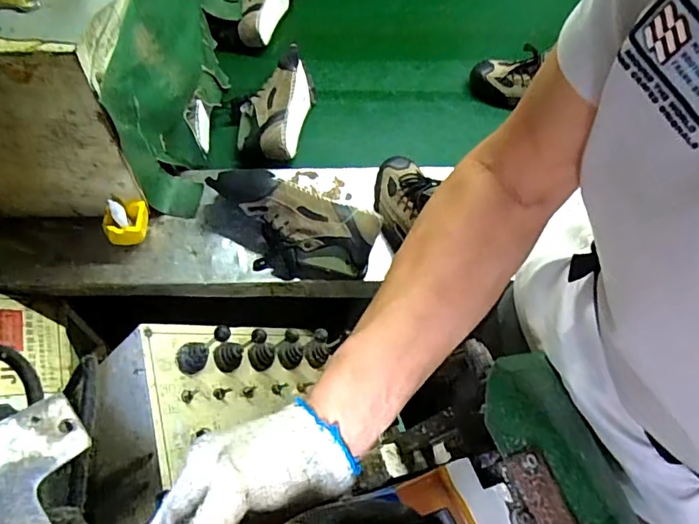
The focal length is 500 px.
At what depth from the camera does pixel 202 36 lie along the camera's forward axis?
98.3 centimetres

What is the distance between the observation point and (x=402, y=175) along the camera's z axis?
84.4 cm

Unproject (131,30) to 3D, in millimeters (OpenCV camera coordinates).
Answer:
(-322, -341, 696)

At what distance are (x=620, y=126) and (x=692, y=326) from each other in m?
0.112

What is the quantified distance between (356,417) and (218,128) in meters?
0.782

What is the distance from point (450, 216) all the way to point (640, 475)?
0.973 ft

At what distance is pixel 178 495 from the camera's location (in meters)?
0.332

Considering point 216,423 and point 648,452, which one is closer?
point 648,452

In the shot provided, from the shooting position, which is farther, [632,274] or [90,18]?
[90,18]

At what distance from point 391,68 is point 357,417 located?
0.935m

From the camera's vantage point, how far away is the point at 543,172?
0.373 metres

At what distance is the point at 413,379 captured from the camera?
369 millimetres

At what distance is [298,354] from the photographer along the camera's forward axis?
2.566ft

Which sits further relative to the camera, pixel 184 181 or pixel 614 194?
pixel 184 181

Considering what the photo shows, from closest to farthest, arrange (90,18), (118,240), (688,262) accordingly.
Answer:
(688,262) → (90,18) → (118,240)

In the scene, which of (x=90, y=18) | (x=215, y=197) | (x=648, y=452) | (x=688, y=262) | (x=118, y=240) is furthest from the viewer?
(x=215, y=197)

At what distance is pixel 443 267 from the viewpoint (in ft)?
1.225

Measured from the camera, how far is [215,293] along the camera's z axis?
0.816 m

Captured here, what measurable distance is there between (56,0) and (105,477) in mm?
599

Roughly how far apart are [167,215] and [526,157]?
64.1 cm

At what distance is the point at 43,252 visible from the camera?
806mm

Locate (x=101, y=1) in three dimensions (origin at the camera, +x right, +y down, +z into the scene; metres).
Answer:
(-0.317, -0.332, 0.597)

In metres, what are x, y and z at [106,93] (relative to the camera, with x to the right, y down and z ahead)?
(-0.314, -0.217, 0.611)
